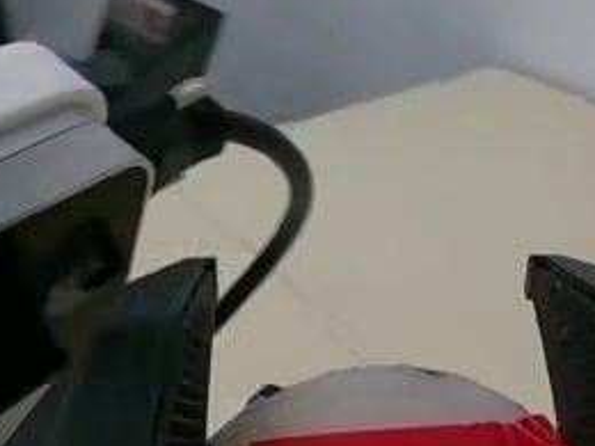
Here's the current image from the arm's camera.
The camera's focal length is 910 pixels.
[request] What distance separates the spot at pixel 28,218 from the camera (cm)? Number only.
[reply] 11.1
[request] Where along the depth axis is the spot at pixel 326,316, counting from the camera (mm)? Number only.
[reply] 561
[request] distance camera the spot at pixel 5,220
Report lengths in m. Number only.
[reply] 0.108
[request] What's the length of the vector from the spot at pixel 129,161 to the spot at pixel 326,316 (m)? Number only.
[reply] 0.447
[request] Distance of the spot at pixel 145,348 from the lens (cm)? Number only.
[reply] 7.4
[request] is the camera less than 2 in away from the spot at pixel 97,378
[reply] No
